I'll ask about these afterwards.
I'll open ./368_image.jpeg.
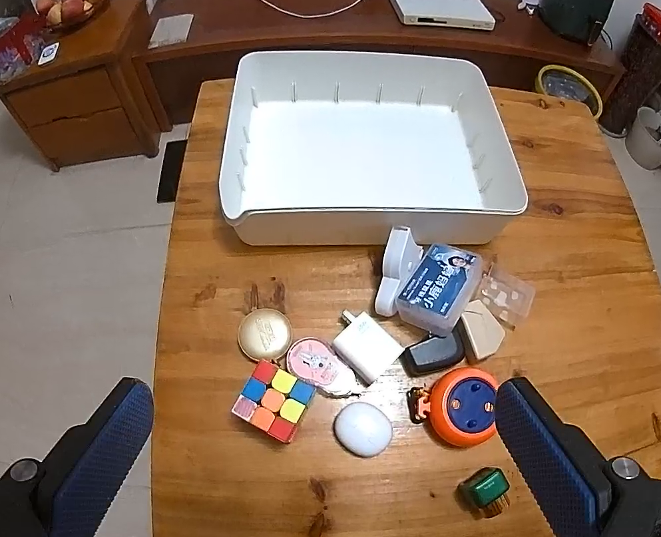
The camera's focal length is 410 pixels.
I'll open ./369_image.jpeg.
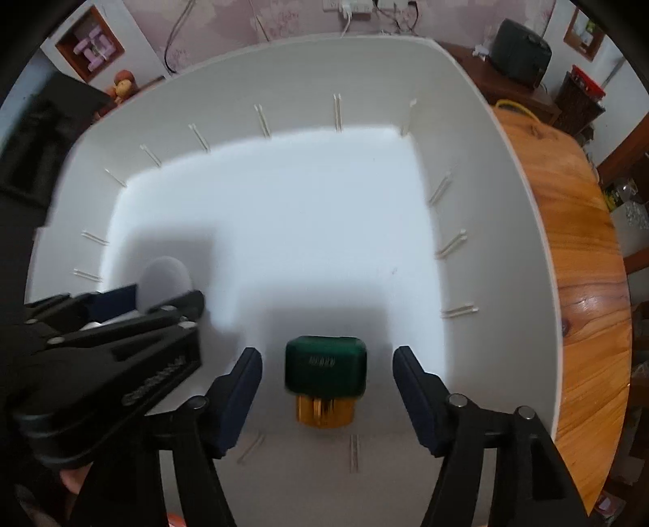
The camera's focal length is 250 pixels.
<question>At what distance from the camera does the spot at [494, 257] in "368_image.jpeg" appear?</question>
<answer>approximately 44.9 cm</answer>
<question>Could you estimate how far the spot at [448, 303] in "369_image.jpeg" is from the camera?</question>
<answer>approximately 13.5 cm</answer>
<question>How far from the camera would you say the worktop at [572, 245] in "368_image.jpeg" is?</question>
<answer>approximately 46.3 cm</answer>
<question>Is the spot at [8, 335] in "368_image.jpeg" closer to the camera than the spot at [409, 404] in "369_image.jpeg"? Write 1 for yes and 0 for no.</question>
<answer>0</answer>
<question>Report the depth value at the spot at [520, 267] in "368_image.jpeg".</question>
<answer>approximately 44.6 cm</answer>
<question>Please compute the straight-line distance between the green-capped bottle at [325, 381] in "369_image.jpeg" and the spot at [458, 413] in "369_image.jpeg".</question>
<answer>approximately 5.6 cm</answer>
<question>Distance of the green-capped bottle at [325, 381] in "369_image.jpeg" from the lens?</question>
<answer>approximately 10.1 cm</answer>
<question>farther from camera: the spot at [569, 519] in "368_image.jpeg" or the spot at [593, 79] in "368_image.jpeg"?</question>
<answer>the spot at [593, 79] in "368_image.jpeg"</answer>
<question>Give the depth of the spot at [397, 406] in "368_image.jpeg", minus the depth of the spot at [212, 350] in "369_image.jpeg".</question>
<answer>23.4 cm</answer>
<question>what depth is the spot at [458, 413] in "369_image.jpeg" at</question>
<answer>approximately 6.6 cm</answer>
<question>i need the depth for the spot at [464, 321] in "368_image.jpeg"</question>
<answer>approximately 38.9 cm</answer>
